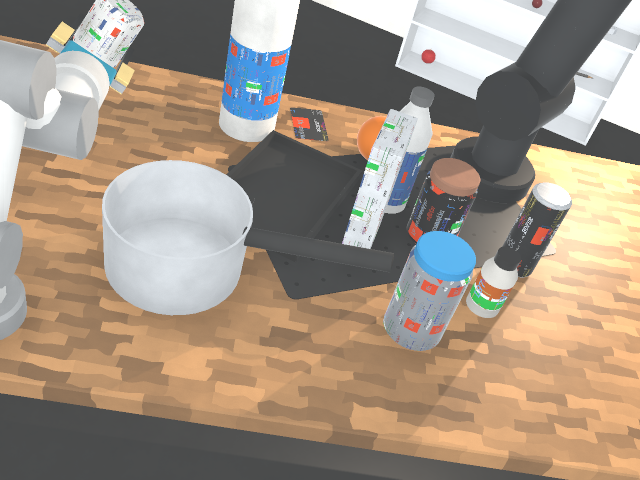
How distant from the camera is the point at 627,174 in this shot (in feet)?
4.124

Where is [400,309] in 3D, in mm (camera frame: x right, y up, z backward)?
(93, -81, -831)

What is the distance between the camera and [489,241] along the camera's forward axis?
40.99 inches

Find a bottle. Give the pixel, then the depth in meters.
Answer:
(494, 283), 0.888 meters

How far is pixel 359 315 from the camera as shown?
0.886 meters

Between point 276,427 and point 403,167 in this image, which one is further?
point 403,167

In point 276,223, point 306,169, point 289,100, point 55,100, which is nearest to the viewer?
point 55,100

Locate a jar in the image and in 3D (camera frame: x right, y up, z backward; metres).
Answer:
(429, 290), at (0.120, -0.056, -0.788)

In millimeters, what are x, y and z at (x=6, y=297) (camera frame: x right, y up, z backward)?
(-330, -60, -754)

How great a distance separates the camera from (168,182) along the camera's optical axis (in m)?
0.896

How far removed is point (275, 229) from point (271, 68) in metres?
0.236

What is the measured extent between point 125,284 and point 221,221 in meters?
0.163

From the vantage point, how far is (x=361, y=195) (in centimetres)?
87.8

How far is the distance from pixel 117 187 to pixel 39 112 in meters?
0.158

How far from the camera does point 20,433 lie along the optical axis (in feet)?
5.180

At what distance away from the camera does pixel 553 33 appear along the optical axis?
0.949 meters

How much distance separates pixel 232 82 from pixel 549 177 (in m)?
0.549

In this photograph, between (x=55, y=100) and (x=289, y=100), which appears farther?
(x=289, y=100)

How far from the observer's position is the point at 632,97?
121.42 inches
